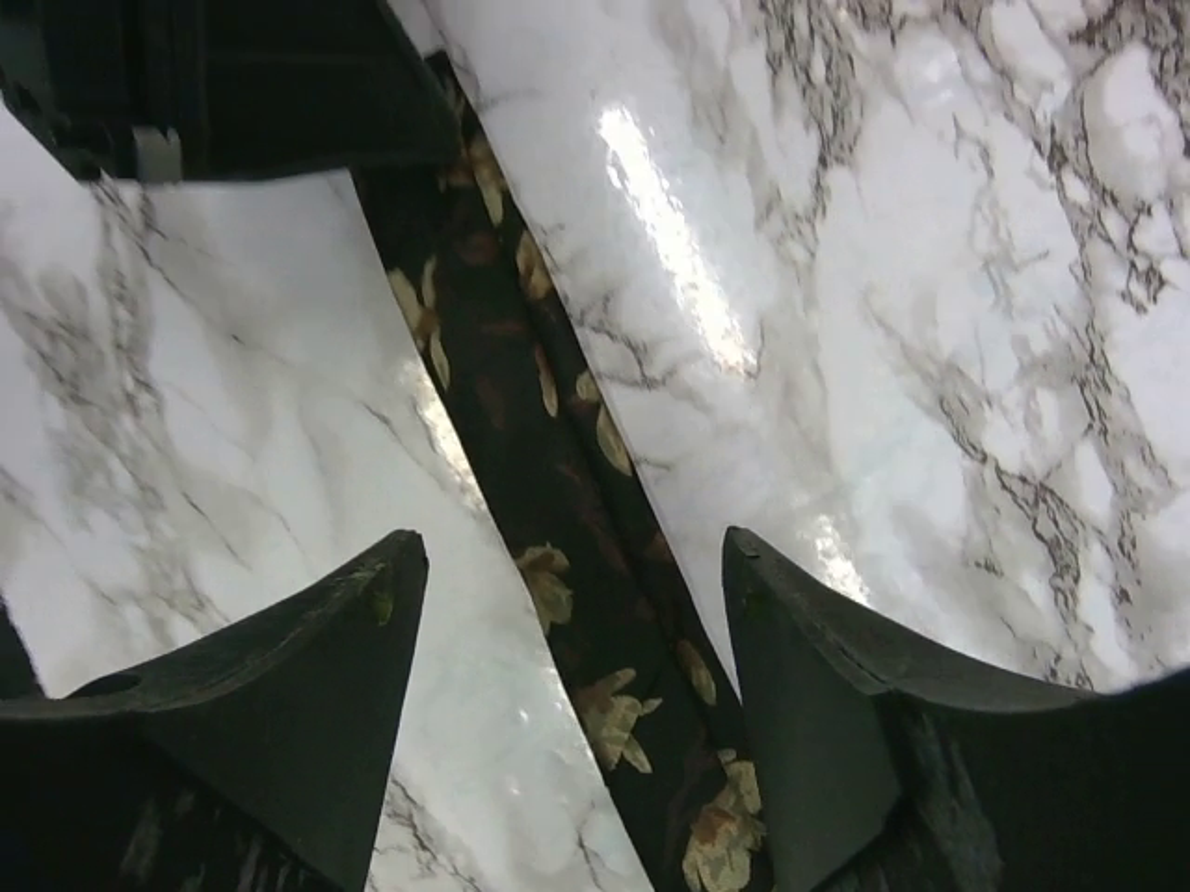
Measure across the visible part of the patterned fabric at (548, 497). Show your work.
Real span ≈ 4.4 cm
Opposite edges: (495, 521), (631, 462)
Span in the image = √((631 - 495)² + (521 - 462)²) = 148 px
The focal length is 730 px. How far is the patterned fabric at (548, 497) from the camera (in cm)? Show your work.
Depth = focal length · real span / span in the image = 730 · 4.4 / 148 = 21.7 cm
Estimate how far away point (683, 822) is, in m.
0.206
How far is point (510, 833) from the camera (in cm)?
22.1
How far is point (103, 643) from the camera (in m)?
0.235
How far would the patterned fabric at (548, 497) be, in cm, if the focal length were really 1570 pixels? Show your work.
Depth = focal length · real span / span in the image = 1570 · 4.4 / 148 = 46.7 cm
